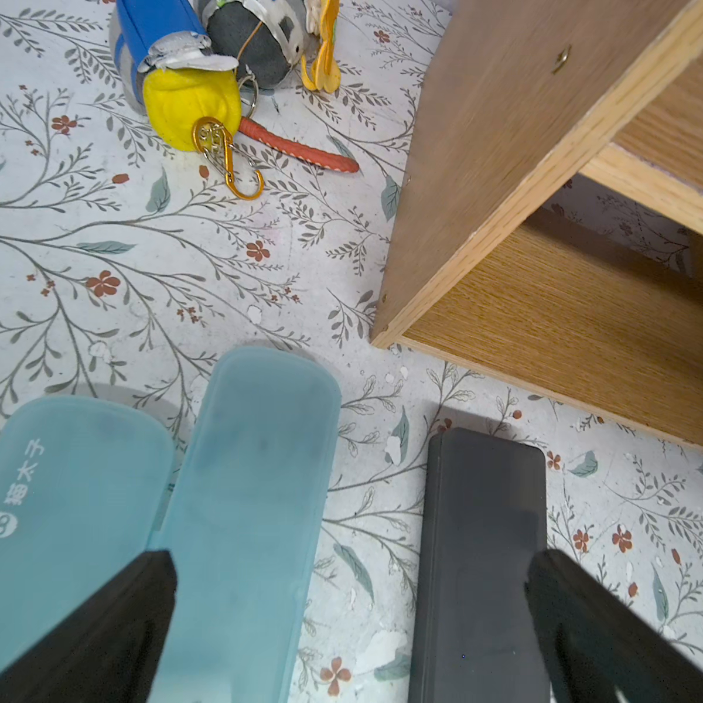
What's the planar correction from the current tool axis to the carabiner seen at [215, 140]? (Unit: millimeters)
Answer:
Move 90 millimetres to the left and 85 millimetres up.
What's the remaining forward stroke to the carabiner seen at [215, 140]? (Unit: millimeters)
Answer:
207 millimetres.
